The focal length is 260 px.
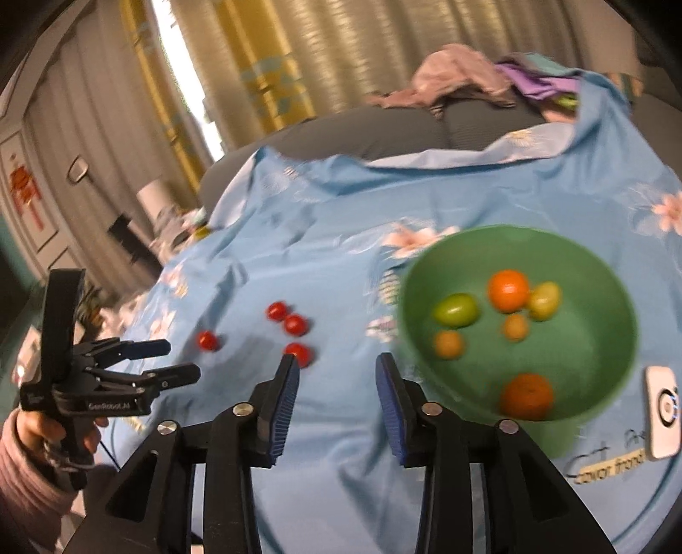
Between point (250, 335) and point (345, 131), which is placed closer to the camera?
point (250, 335)

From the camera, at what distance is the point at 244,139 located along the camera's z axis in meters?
0.962

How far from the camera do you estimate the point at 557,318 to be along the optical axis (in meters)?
0.193

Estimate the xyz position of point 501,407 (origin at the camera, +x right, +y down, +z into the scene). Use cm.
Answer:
(12.0, 8.6, 15.5)

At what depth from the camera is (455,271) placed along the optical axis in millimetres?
244

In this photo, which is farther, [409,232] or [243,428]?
[409,232]

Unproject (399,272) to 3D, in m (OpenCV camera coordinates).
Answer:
(0.067, -0.023, 0.292)

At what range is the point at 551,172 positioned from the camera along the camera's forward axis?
358 millimetres

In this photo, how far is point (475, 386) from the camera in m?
0.188

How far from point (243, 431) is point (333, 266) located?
1.074 ft

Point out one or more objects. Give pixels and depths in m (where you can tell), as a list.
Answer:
- grey sofa (384, 128): 0.538 m
- green bowl (596, 277)
- green tomato (455, 310): 0.228 m

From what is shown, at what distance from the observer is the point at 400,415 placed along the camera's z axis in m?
0.077

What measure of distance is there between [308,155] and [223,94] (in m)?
0.697

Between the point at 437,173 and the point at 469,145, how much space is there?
112mm

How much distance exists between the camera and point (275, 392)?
85 mm

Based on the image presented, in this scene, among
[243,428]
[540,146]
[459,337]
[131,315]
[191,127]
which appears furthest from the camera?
[191,127]

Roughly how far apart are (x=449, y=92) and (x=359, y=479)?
70.0 centimetres

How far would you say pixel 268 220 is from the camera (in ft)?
1.875
